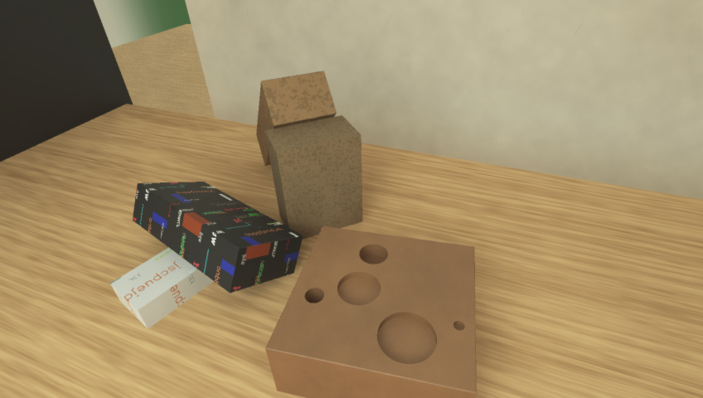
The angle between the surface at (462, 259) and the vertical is 90 deg.
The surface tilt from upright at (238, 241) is 64 deg.
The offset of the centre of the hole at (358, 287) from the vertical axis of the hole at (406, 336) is 1.9 inches.
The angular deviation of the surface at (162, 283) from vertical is 90 deg.
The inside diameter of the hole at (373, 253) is 0.9 inches.
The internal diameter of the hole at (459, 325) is 0.3 inches.
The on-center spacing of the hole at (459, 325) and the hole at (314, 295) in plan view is 3.8 inches.
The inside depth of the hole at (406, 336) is 0.2 inches.
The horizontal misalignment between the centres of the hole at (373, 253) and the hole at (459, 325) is 3.3 inches.
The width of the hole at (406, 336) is 1.4 inches.
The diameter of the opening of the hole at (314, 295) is 0.5 inches.
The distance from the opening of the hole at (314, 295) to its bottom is 0.6 inches.
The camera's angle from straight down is 54 deg.
